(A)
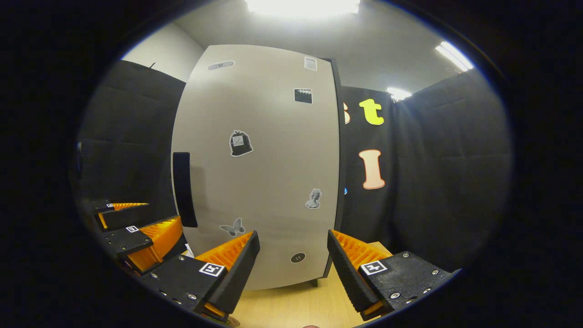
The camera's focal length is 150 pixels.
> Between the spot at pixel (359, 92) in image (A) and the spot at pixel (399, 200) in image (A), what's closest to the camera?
the spot at pixel (399, 200) in image (A)
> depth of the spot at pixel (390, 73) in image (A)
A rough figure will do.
93 centimetres
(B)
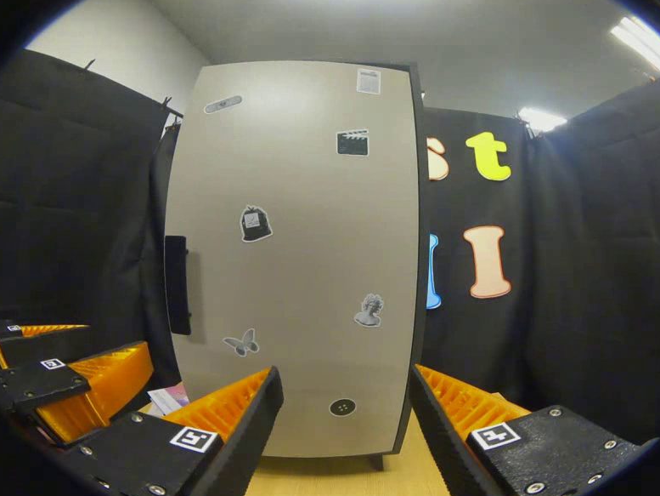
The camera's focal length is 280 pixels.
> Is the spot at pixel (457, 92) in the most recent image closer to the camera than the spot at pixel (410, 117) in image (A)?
no
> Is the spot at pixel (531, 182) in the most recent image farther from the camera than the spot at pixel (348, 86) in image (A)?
no
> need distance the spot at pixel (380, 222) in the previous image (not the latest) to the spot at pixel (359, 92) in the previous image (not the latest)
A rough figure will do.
127 centimetres
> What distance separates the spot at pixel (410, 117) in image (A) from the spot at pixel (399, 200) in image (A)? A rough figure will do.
76 centimetres
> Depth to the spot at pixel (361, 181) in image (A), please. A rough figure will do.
89 centimetres
